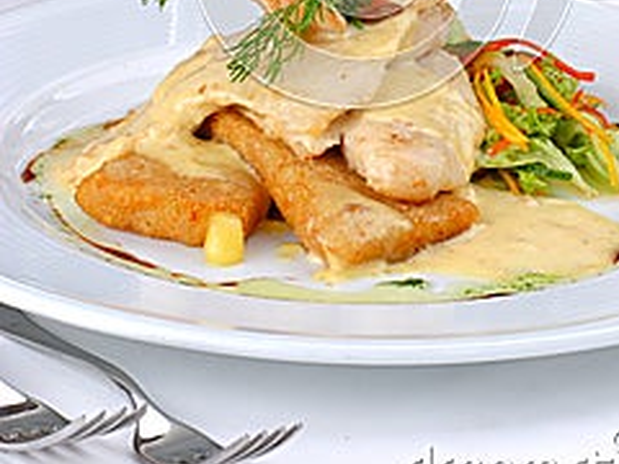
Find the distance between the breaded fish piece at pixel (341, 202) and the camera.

122.1 centimeters

